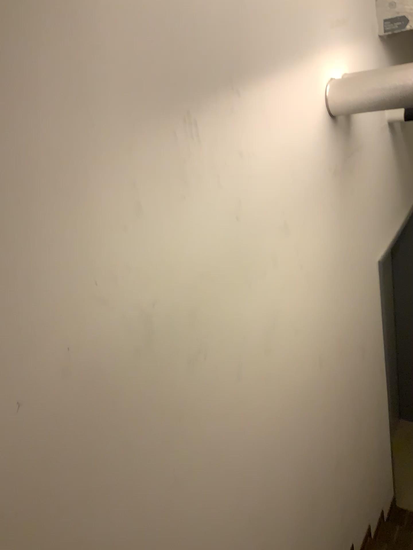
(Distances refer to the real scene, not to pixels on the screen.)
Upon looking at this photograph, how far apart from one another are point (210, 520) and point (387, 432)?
236cm

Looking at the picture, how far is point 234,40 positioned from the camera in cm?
128

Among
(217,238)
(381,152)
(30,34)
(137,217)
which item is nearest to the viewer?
(30,34)

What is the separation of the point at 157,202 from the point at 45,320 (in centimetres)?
38

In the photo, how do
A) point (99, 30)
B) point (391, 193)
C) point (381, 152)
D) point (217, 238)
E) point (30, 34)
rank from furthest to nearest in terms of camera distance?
point (391, 193), point (381, 152), point (217, 238), point (99, 30), point (30, 34)

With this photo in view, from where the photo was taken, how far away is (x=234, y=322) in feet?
4.51

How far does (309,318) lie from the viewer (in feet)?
6.06

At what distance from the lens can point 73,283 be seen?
34.4 inches

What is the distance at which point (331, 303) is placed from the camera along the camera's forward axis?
2037mm

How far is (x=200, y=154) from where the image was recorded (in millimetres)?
1180

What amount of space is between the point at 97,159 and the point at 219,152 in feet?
1.46

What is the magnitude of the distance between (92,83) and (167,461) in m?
0.89

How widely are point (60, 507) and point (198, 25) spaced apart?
112 cm

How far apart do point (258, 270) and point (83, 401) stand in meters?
0.74

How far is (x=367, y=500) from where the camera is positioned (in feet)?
9.25

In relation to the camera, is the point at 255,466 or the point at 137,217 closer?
the point at 137,217

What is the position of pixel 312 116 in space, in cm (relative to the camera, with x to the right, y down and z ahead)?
(41, -59, 175)

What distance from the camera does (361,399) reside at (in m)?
2.56

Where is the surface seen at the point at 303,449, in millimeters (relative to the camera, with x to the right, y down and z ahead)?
(402, 741, 1881)

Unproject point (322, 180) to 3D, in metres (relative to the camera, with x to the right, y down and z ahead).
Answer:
(0.48, -0.36, 1.88)

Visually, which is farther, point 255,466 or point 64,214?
point 255,466

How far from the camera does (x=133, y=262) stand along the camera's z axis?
1.01m

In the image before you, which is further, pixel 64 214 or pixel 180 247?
pixel 180 247
